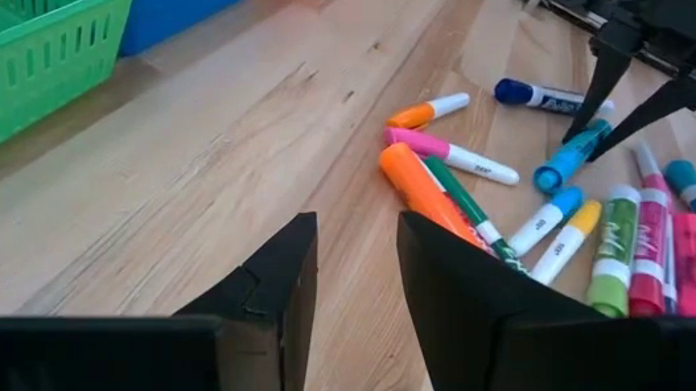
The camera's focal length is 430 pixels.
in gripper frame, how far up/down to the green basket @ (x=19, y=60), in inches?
up by 1.5
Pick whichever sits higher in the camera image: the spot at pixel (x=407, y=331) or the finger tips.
the finger tips
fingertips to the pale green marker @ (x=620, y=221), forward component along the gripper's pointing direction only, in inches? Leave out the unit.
5.0
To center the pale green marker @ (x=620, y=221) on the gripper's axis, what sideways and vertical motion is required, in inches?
right by 6.5, then down by 2.6
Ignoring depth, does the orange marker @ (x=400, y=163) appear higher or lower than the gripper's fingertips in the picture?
higher
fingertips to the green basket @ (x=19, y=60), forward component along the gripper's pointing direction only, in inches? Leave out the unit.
1.9
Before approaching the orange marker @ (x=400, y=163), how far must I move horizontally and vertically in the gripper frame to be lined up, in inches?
right by 1.2, then down by 0.9
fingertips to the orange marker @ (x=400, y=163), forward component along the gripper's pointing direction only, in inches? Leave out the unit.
4.4
